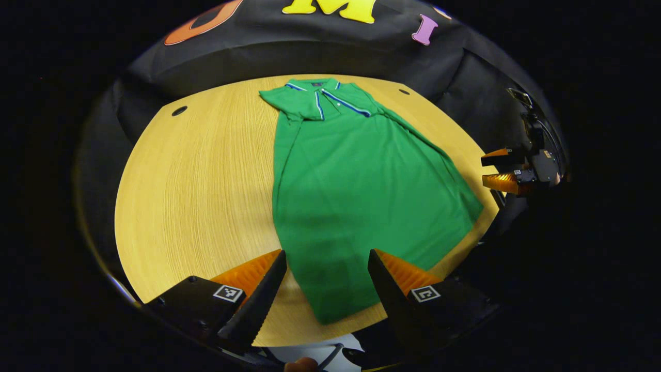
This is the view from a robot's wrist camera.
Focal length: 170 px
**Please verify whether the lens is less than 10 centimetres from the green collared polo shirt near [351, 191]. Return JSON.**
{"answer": false}

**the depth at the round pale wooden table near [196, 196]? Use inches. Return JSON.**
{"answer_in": 6.5}

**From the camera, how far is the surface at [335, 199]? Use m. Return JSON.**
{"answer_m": 0.195}

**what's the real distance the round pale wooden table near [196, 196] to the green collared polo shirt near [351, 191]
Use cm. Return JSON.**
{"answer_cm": 20.5}

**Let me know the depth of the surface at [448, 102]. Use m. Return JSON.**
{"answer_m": 0.660}

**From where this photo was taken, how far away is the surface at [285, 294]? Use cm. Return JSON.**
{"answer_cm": 12.8}

